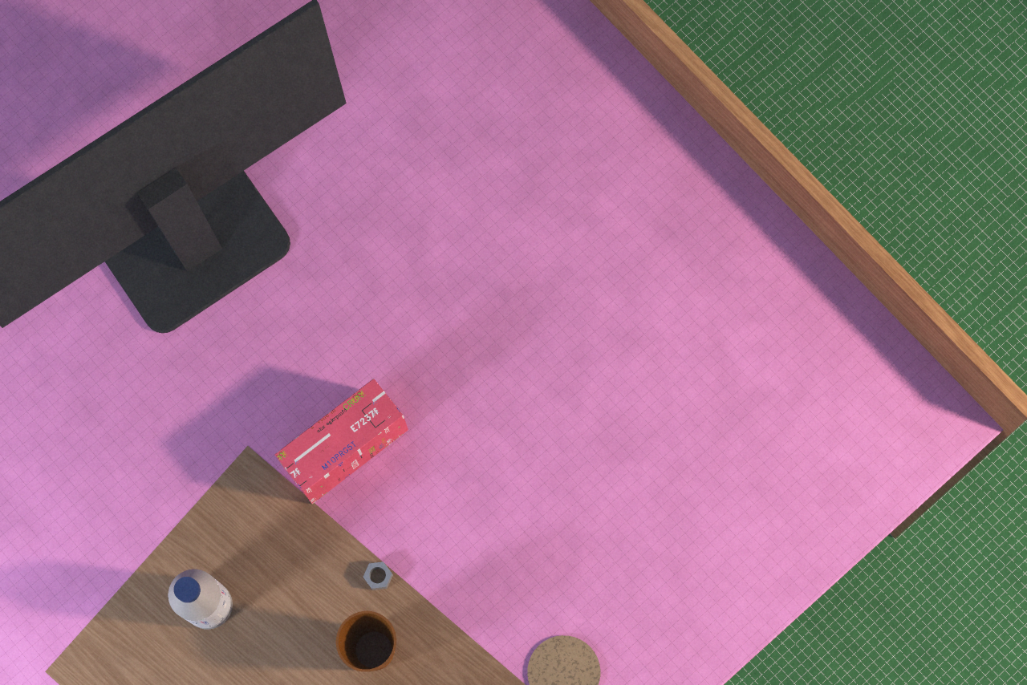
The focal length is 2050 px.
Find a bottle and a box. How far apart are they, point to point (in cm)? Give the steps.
Bottle: at (200, 599), depth ~ 246.5 cm
Box: at (343, 441), depth ~ 255.8 cm
Offset across the image ~ 24.8 cm
Depth offset = 255.8 - 246.5 = 9.3 cm
Total distance = sqrt(offset across the image**2 + depth offset**2) = sqrt(24.8**2 + 9.3**2) = 26.5 cm
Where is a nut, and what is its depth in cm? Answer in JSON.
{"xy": [374, 567], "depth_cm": 259.4}
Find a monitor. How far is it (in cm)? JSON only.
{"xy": [169, 181], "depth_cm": 244.7}
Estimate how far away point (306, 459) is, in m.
2.55
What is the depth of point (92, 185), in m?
2.35
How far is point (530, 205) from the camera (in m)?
2.73
